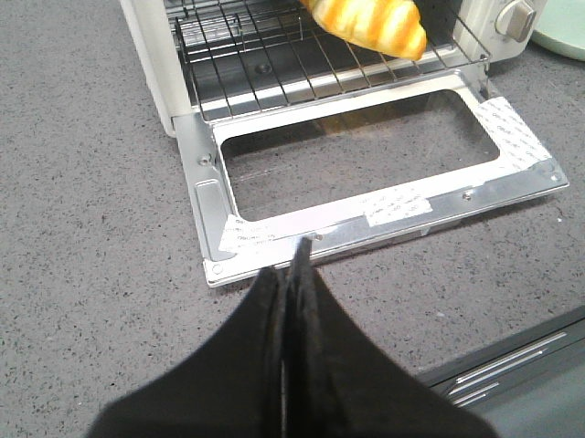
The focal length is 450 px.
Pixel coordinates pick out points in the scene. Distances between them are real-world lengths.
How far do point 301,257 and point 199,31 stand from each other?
0.388 metres

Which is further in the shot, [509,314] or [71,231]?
[71,231]

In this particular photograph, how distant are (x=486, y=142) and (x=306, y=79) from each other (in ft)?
0.546

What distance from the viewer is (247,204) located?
1.258 feet

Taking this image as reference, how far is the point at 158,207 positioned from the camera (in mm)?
383

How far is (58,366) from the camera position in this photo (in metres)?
0.307

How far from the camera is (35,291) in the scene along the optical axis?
0.340m

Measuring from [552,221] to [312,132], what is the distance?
0.218m

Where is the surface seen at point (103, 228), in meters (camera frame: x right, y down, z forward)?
(-0.156, 0.025, 0.372)

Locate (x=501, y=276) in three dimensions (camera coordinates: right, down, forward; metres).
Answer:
(0.156, 0.058, 0.339)

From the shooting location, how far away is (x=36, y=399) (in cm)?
29.4

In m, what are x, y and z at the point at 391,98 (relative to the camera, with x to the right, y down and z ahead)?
(0.089, -0.091, 0.405)

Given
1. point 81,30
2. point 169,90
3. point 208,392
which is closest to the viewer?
point 208,392

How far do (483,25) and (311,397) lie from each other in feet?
1.382

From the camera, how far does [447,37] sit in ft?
1.425

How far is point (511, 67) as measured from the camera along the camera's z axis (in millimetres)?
481

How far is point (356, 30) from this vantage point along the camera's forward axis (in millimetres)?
367

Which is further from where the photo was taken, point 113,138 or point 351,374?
point 113,138

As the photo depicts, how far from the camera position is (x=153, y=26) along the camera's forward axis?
1.016 feet

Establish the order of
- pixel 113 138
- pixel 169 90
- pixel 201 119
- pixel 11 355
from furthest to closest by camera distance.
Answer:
pixel 113 138, pixel 201 119, pixel 169 90, pixel 11 355

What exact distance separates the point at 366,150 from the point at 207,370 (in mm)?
363

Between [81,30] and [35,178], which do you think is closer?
[35,178]

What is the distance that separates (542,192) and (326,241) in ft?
0.565
